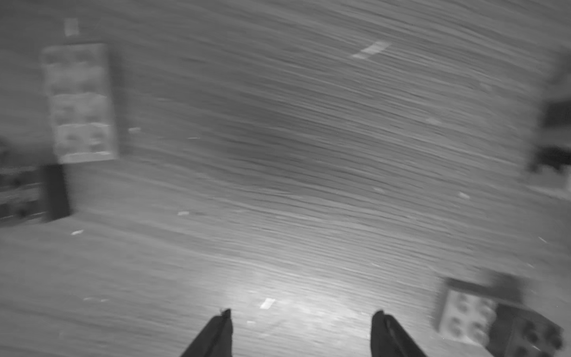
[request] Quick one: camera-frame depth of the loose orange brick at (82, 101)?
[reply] Approximately 16.1 cm.
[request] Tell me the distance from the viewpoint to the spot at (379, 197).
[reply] About 17.7 cm from the camera.
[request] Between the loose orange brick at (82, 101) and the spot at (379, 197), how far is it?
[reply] ~19.2 cm
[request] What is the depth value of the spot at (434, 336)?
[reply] I'd say 18.4 cm.
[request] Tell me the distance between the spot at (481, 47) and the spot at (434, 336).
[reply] roughly 19.1 cm
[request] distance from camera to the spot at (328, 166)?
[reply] 17.6 cm, roughly.
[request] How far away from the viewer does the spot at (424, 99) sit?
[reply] I'd estimate 17.4 cm.
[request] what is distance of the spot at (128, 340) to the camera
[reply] The spot at (128, 340) sits about 18.0 cm away.
